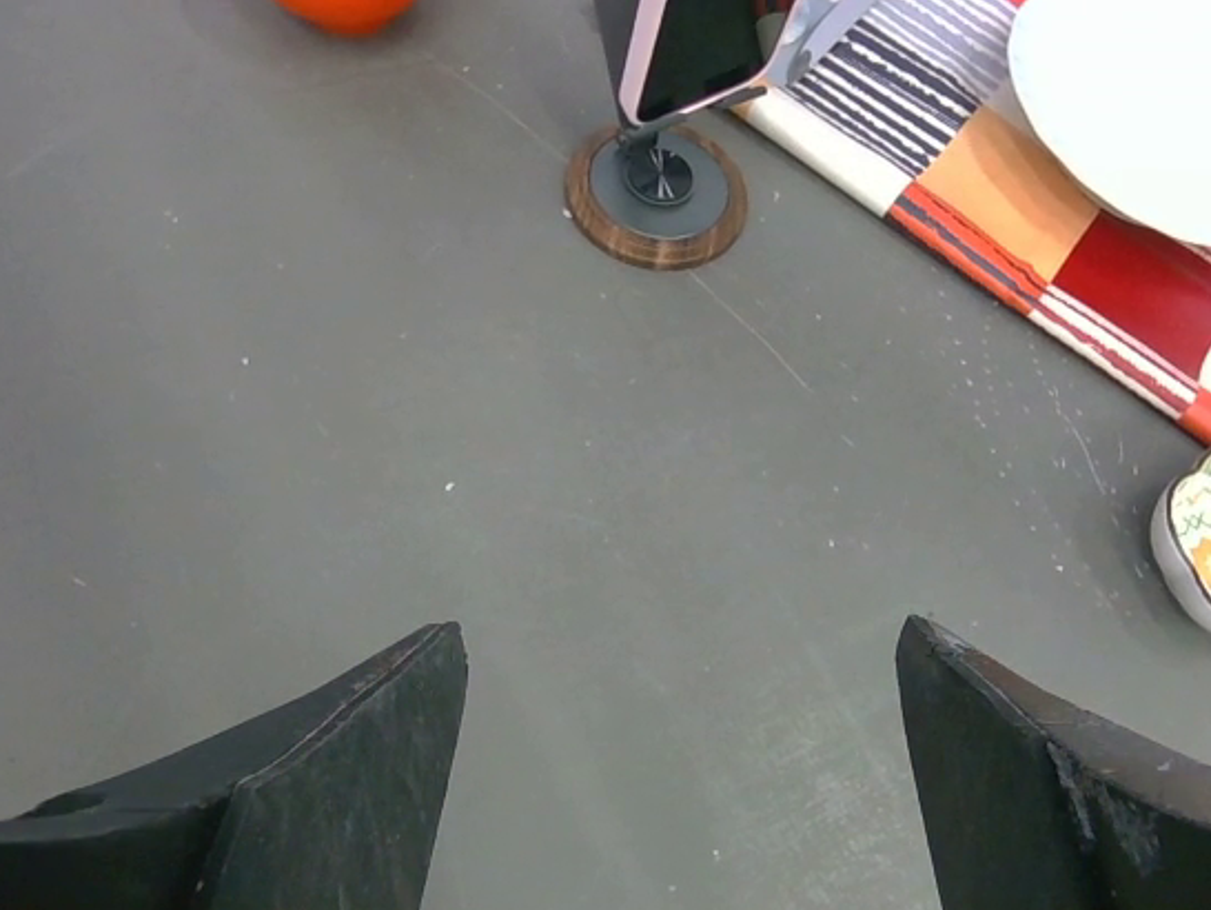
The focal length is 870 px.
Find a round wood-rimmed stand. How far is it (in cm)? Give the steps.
Position in the image: (657, 198)
Endpoints: (566, 198), (746, 198)
Apparent size = 746 - 566 = 180 px
Real size ≈ 9.3 cm
Distance from the camera = focal length × real size / apparent size = 870 × 9.3 / 180 = 45.0 cm
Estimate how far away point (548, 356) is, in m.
0.401
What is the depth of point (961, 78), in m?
0.512
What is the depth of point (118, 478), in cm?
34.8
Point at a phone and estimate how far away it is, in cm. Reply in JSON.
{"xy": [684, 54], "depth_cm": 36.2}
